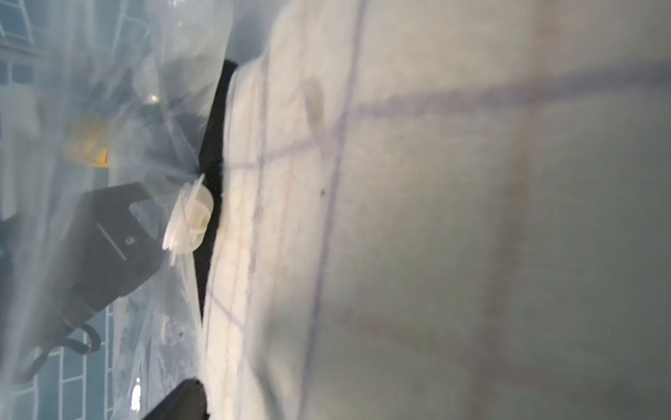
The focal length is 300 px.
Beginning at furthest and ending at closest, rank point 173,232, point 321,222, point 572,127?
point 173,232 → point 321,222 → point 572,127

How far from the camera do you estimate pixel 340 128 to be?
69mm

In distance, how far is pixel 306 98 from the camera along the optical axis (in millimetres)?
83

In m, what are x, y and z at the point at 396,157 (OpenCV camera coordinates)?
(0.013, -0.010, 0.063)

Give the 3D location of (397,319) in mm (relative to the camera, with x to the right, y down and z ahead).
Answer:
(13, 22, 65)

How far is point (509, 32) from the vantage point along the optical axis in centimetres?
4.9

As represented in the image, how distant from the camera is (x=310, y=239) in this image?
0.286ft

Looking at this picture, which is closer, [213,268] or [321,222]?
[321,222]

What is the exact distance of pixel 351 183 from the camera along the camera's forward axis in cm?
7.2

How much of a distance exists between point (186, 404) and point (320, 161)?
71mm

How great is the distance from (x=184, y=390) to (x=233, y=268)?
0.220ft

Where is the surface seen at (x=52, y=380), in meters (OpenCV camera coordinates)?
(-0.580, 0.324, 0.595)

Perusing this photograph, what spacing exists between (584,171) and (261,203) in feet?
0.32

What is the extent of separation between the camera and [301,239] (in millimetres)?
92

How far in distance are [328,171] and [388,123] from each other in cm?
2.1

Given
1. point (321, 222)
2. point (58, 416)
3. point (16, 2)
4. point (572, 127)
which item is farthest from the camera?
point (58, 416)

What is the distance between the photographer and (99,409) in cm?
65.0

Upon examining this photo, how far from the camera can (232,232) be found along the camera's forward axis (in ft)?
0.51

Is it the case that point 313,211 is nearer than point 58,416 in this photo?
Yes

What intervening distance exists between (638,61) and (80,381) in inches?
35.75

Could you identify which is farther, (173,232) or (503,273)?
(173,232)

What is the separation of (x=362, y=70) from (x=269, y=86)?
6.0 cm

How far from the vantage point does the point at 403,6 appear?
0.06 meters
